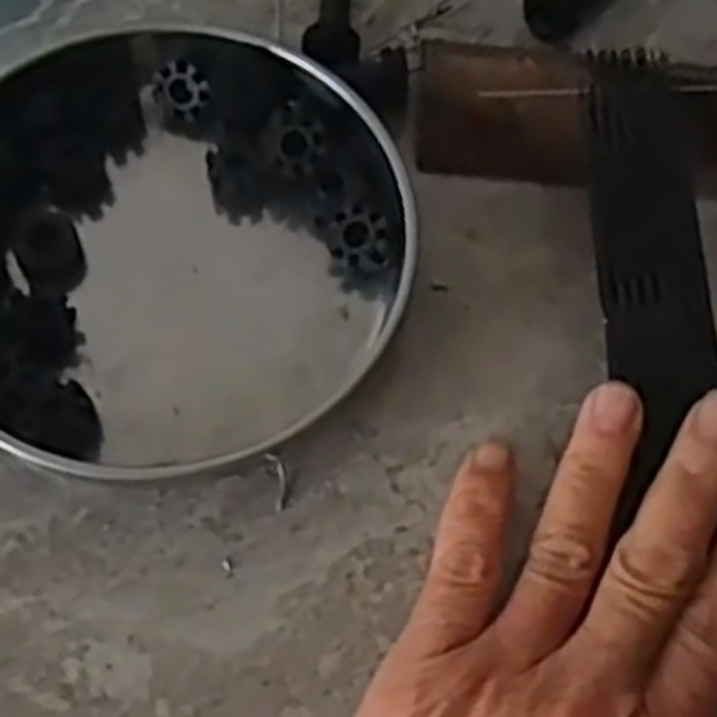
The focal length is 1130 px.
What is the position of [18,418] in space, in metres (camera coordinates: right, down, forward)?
(-0.090, 0.016, 0.300)

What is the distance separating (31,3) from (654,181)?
0.21 m

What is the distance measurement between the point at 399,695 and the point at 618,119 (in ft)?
0.57

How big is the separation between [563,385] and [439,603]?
0.08m

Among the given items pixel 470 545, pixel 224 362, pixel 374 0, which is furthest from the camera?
pixel 374 0

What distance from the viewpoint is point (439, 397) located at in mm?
323

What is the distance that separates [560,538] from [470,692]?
0.151 feet

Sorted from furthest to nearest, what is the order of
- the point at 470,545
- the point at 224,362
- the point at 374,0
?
the point at 374,0 > the point at 224,362 > the point at 470,545

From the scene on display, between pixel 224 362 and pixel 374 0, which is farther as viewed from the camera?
pixel 374 0

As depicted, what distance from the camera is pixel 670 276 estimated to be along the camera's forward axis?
32.1 cm

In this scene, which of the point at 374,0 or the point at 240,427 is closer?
the point at 240,427

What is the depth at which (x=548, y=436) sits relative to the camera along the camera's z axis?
1.047ft

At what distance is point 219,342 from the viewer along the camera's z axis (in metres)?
0.33

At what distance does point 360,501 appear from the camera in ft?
1.02

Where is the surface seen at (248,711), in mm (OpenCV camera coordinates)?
(-28, 89, 287)

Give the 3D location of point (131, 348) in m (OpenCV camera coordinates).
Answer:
(-0.066, -0.003, 0.325)

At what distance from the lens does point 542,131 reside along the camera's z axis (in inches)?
13.42

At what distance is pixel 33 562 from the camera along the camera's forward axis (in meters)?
0.30

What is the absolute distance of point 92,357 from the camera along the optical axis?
324 mm

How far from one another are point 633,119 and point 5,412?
0.20 metres

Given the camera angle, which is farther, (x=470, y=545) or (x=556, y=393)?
(x=556, y=393)

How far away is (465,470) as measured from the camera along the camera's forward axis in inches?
12.04

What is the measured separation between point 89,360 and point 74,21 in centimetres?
12.3
